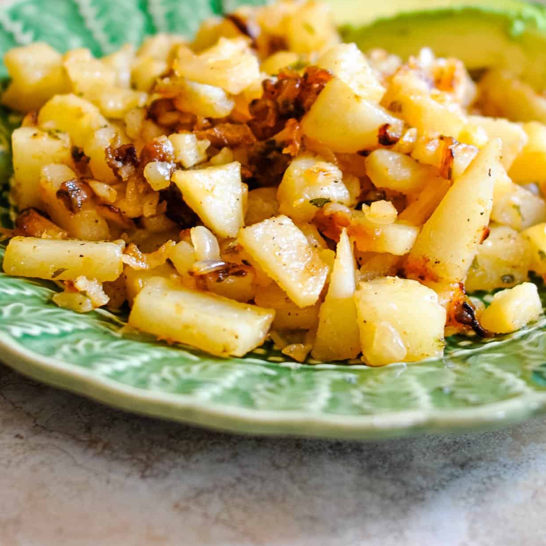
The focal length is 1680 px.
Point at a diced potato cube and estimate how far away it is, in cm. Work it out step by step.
Position in the image: (199, 319)
Edge pixels: (133, 304), (267, 333)
Apparent size = sqrt((267 - 133)^2 + (333 - 304)^2) = 137 px
Real size: about 3.1 cm
Depth = focal length * real size / apparent size = 1680 * 3.1 / 137 = 38.0 cm
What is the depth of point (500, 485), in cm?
38.4
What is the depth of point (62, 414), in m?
0.395
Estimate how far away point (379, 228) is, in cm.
39.7
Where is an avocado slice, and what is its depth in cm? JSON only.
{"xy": [510, 53], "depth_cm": 46.2}
